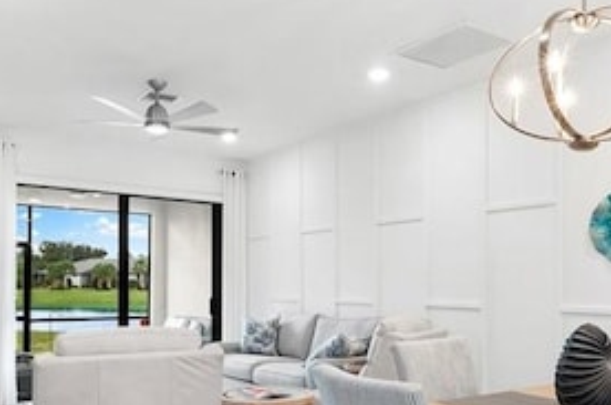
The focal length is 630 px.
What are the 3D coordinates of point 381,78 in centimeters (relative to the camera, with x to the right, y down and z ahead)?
(59, -89, 477)

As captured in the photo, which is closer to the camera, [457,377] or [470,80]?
[457,377]

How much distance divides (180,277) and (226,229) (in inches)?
33.0

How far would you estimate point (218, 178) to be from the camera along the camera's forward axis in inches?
300

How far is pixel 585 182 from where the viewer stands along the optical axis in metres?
3.94

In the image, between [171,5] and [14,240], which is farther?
[14,240]

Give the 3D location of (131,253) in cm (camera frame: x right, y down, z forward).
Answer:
(-195, 62, 726)

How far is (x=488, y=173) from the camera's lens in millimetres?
4637

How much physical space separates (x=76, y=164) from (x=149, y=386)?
4550 mm

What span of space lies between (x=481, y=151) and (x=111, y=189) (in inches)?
160

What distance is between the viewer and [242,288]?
7.60m

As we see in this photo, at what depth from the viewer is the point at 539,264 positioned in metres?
4.18

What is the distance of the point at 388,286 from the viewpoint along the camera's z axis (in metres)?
5.52

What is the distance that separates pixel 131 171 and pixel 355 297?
2.91 metres

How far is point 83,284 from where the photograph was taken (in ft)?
23.4

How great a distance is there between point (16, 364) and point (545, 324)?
520cm

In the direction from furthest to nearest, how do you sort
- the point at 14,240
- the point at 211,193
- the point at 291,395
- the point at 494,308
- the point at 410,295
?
1. the point at 211,193
2. the point at 14,240
3. the point at 410,295
4. the point at 494,308
5. the point at 291,395

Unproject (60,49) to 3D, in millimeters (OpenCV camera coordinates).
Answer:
(-1569, -959, 4357)

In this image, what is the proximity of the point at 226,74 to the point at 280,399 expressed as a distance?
243 cm

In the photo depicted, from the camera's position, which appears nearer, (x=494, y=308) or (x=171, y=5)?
(x=171, y=5)

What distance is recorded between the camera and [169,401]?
9.08 feet

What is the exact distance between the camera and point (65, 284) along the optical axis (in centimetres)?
705

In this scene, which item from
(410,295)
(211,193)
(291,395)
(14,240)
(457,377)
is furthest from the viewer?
(211,193)
